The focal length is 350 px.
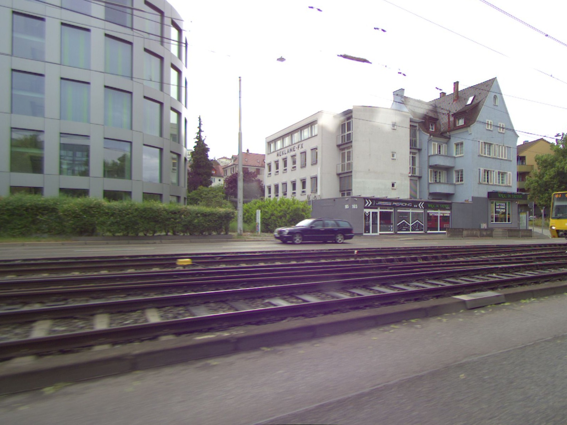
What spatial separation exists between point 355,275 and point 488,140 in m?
39.6

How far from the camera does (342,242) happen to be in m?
19.7

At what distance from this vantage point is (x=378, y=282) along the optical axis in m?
7.94

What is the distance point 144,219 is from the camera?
61.0 feet

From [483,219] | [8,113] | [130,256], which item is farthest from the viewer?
[483,219]

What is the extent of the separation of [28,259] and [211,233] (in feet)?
33.3

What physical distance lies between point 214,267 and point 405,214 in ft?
90.3

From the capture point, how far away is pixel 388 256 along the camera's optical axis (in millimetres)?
12065

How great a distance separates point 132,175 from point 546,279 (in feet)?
83.7

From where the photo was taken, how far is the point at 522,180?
59.1m

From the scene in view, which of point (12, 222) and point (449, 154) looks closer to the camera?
point (12, 222)

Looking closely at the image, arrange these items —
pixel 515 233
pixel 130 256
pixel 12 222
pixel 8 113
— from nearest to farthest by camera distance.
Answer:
pixel 130 256 < pixel 12 222 < pixel 8 113 < pixel 515 233

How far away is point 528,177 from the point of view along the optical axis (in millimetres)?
54878

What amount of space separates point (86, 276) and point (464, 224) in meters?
38.1

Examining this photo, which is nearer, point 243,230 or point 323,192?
point 243,230

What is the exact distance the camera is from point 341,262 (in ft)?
36.5

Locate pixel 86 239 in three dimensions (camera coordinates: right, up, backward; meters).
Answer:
(-9.47, -1.29, -17.45)

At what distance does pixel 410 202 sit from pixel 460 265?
25.1 metres

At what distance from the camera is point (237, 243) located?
1735 centimetres

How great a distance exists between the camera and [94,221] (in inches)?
701

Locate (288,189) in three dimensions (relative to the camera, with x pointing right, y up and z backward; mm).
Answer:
(765, 2735, -43909)

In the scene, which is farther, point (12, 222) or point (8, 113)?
point (8, 113)

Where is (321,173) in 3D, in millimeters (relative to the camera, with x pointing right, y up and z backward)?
(4170, 4045, -37779)
